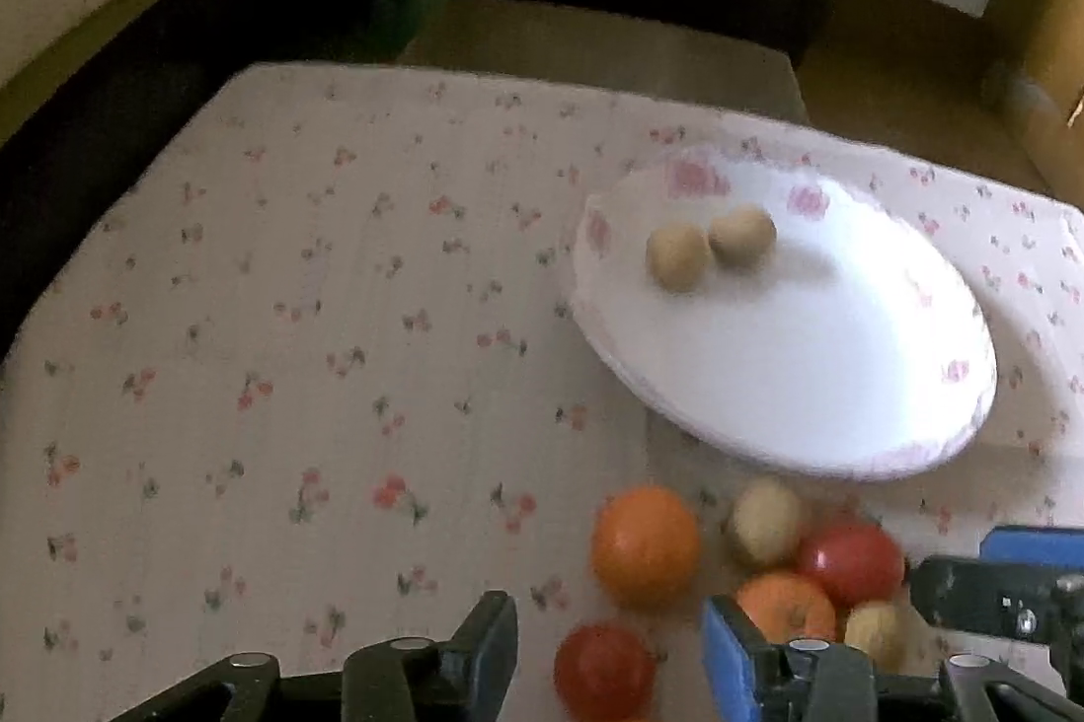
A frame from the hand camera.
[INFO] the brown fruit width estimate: 2.6 centimeters.
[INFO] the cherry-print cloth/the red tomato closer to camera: The red tomato.
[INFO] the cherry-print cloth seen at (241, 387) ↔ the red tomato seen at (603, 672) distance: 16.1 centimeters.
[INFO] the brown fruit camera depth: 22.9 centimeters.
